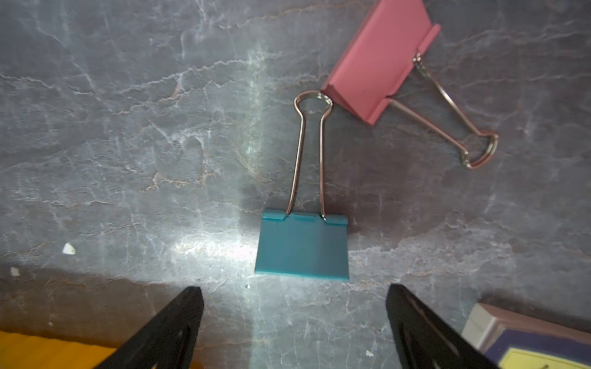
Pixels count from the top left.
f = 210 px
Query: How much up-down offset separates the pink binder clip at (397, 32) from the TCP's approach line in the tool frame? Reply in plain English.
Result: The up/down offset of the pink binder clip at (397, 32) from the tool axis, in the tool frame, is 102 mm up.
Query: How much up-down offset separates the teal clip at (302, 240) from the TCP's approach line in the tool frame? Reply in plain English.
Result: The up/down offset of the teal clip at (302, 240) from the tool axis, in the tool frame, is 7 mm up.
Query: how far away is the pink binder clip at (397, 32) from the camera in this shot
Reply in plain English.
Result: The z-distance from the camera to the pink binder clip at (397, 32) is 92 mm.
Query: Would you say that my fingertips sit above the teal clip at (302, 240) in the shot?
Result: No.
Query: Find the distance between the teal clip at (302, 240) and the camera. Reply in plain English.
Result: The teal clip at (302, 240) appears at a camera distance of 119 mm.
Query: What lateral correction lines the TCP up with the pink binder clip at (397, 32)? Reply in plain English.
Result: The arm's lateral step to align the jaws with the pink binder clip at (397, 32) is 46 mm right.
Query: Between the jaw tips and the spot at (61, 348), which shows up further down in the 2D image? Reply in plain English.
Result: In the 2D image, the spot at (61, 348) appears further down.
